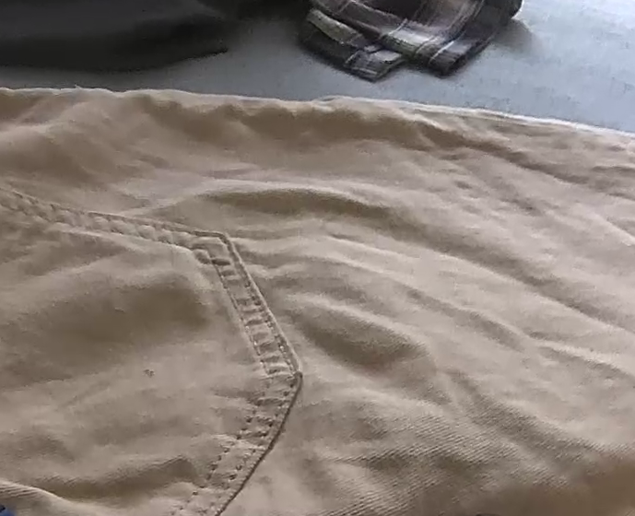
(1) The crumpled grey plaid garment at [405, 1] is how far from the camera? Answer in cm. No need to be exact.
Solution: 39
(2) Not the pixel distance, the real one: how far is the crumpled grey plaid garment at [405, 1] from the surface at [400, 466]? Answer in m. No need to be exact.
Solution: 0.31
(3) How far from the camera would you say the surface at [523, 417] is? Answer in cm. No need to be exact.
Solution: 16
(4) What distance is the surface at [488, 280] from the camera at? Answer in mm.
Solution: 210
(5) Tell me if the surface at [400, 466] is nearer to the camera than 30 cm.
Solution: yes
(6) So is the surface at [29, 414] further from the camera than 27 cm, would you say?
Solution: no
